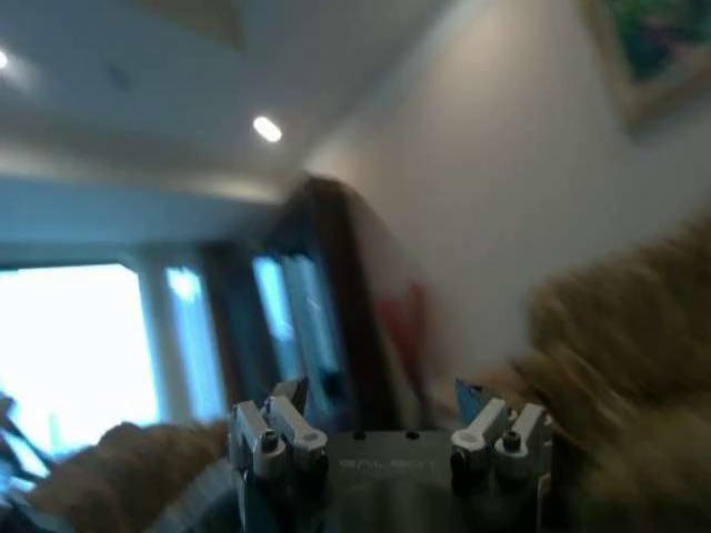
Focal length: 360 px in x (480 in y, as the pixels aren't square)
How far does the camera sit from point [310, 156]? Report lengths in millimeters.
3339 mm
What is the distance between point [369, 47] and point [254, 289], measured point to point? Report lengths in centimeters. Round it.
186 cm
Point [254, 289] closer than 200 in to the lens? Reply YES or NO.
YES
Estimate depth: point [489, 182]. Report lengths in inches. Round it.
89 in
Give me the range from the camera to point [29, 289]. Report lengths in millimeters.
2926 mm
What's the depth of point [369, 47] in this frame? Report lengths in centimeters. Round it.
256 cm
